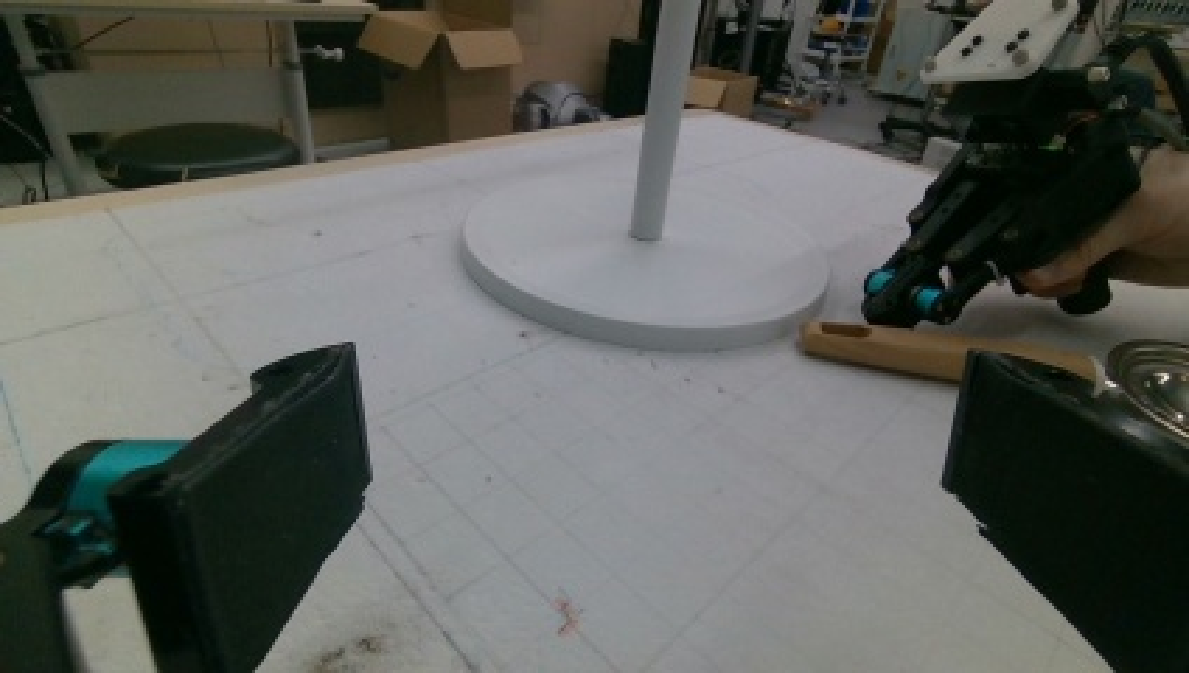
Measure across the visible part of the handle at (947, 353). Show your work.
Physical size ≈ 2.1 cm
Endpoints: (945, 379), (949, 335)
Apparent size = √((949 - 945)² + (379 - 335)²) = 44 px
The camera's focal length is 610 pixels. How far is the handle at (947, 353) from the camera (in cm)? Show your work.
Distance = focal length × physical size / apparent size = 610 × 2.1 / 44 = 29.1 cm
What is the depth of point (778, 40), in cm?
343.5
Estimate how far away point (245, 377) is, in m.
0.233
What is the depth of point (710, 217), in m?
0.398
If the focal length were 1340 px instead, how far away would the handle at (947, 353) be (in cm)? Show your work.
Distance = focal length × physical size / apparent size = 1340 × 2.1 / 44 = 64.0 cm
